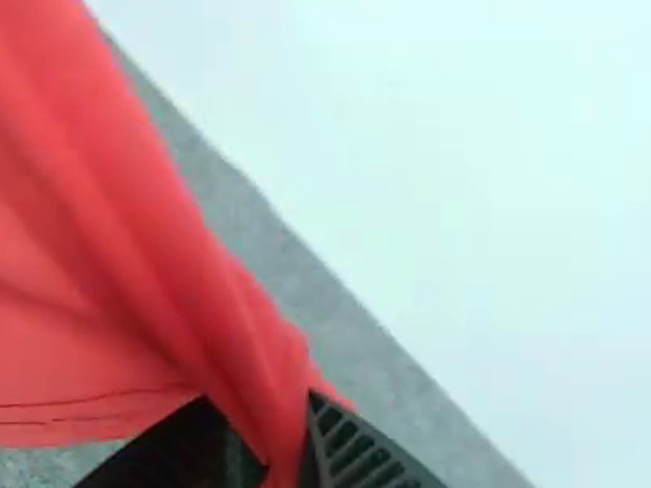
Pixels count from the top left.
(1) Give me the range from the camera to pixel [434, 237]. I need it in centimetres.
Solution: About 51.4 cm
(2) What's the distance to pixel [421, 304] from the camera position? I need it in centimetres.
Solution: About 56.2 cm
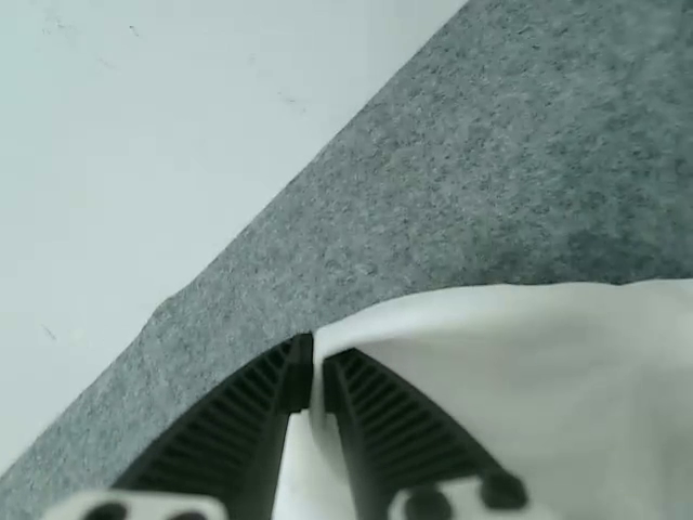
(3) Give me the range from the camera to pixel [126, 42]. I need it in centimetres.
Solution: About 23.9 cm
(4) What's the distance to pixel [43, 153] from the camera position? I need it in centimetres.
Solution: About 25.6 cm
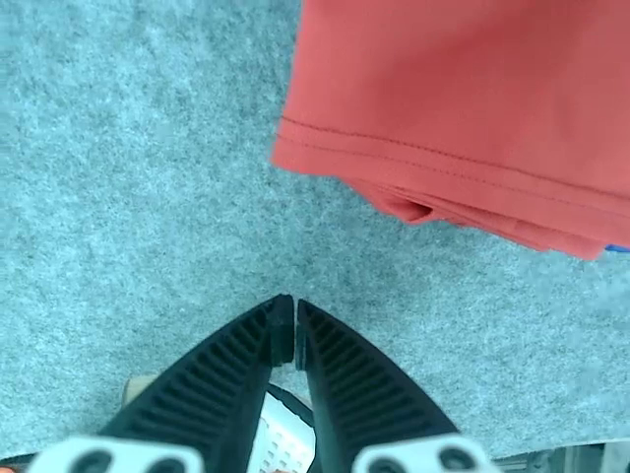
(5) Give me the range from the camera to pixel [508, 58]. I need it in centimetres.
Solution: About 13.9 cm
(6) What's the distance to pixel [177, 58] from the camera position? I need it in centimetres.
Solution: About 17.9 cm
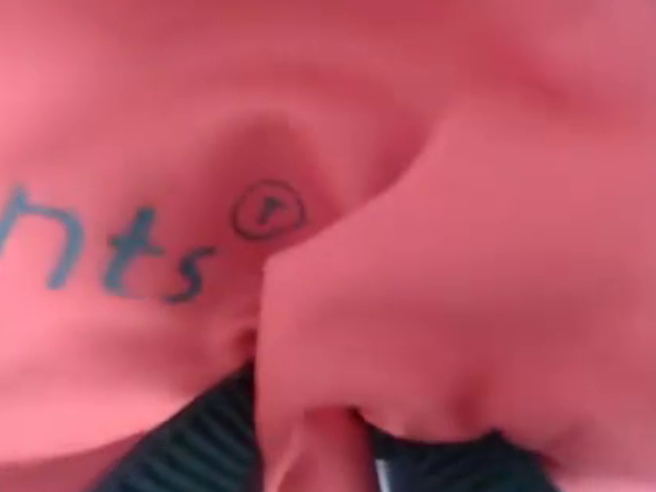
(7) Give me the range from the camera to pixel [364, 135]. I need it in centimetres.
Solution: About 10.2 cm
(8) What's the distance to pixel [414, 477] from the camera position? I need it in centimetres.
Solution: About 9.7 cm
